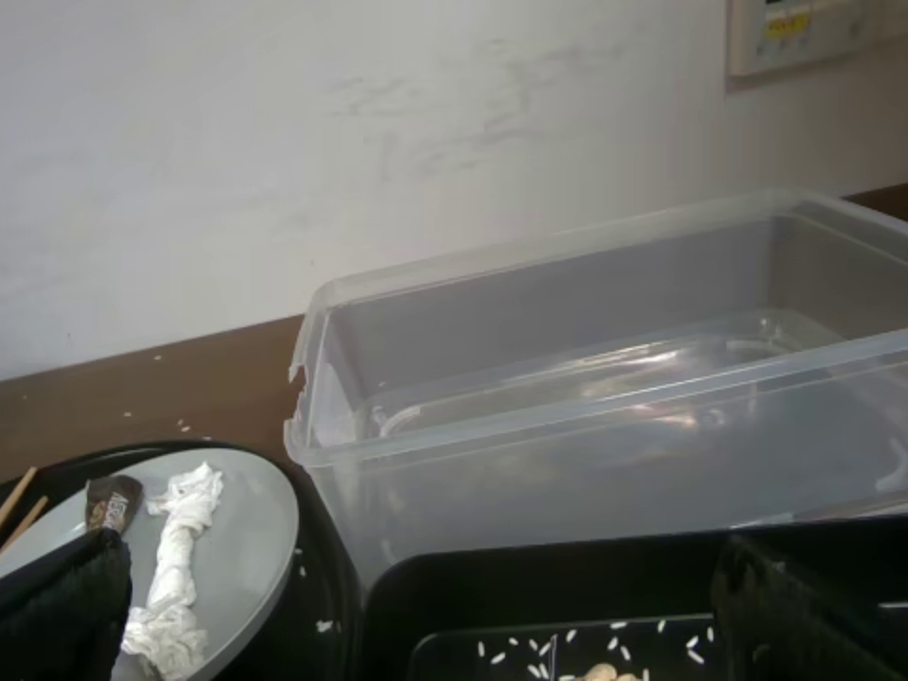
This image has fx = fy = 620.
Looking down the gripper's axis, the fingertips are behind the white tissue by 5 inches.
The forward offset of the plate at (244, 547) from the gripper's fingertips along the tool axis is 8 inches.
Relative to the jaws, the side-to-side position of the white tissue is 5 inches left.
